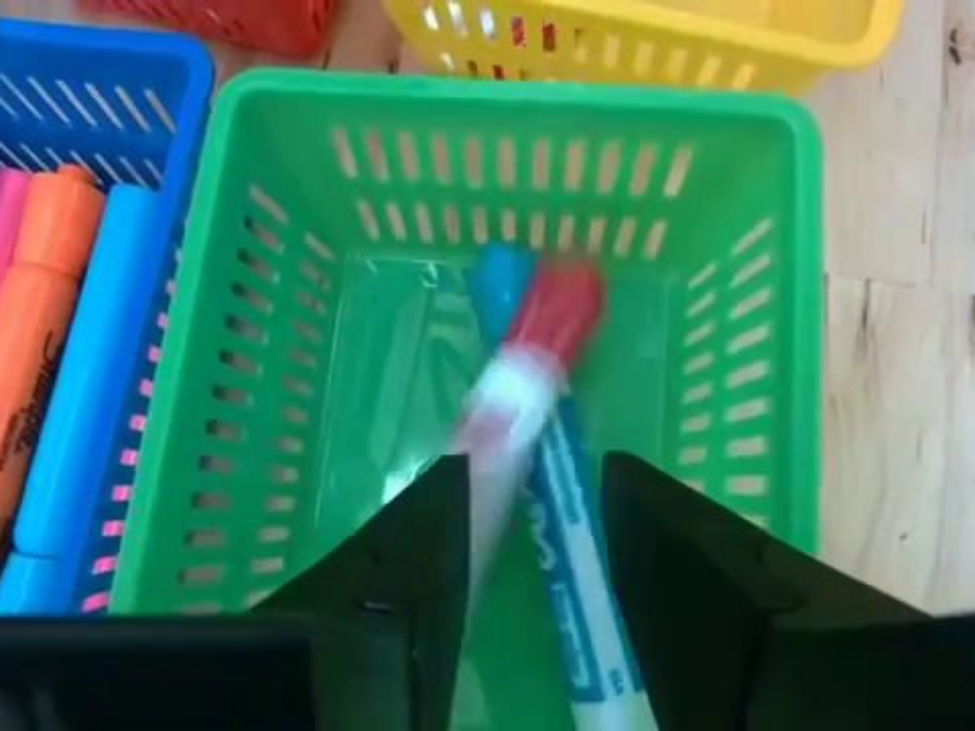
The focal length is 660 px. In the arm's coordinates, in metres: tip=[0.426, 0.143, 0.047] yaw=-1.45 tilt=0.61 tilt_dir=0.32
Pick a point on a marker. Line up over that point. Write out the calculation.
Marker: at (529, 386)
Going straight down, the gripper lands at: (550, 498)
Error right in the picture ≈ -0.004 m
Error up in the picture ≈ 0.023 m
Picture right, in the arm's axes = (cos(yaw), sin(yaw)) = (cos(-1.45), sin(-1.45)) = (0.121, -0.993)
Picture up, in the arm's axes = (-sin(yaw), cos(yaw)) = (0.993, 0.121)
Move = error right × picture right + error up × picture up = -0.004 × (0.121, -0.993) + 0.023 × (0.993, 0.121) = (0.022, 0.007) m
Goal = tip + move = (0.426, 0.143) + (0.022, 0.007) = (0.448, 0.150) m
Distance to move = √(0.022² + 0.007²) = 0.023 m
Already lined up (within 0.02 m)? 0.023 ≥ 0.02, so no
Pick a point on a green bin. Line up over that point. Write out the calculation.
Green bin: at (244, 346)
Going straight down, the gripper lands at: (550, 498)
Error right in the picture ≈ -0.061 m
Error up in the picture ≈ 0.030 m
Picture right, in the arm's axes = (cos(yaw), sin(yaw)) = (cos(-1.45), sin(-1.45)) = (0.121, -0.993)
Picture up, in the arm's axes = (-sin(yaw), cos(yaw)) = (0.993, 0.121)
Move = error right × picture right + error up × picture up = -0.061 × (0.121, -0.993) + 0.030 × (0.993, 0.121) = (0.022, 0.064) m
Goal = tip + move = (0.426, 0.143) + (0.022, 0.064) = (0.448, 0.207) m
Distance to move = √(0.022² + 0.064²) = 0.068 m
Already lined up (within 0.02 m)? 0.068 ≥ 0.02, so no
